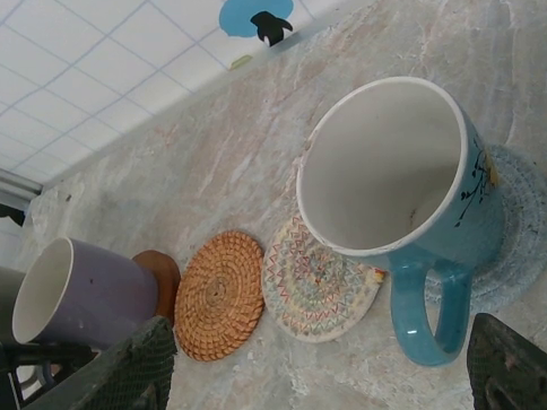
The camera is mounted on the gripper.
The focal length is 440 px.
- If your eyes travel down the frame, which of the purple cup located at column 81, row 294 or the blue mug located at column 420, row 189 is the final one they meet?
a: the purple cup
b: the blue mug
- a
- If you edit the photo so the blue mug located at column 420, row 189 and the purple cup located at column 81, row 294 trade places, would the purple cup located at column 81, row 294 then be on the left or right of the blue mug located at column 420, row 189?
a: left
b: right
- b
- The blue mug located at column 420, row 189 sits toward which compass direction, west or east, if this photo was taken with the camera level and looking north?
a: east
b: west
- a
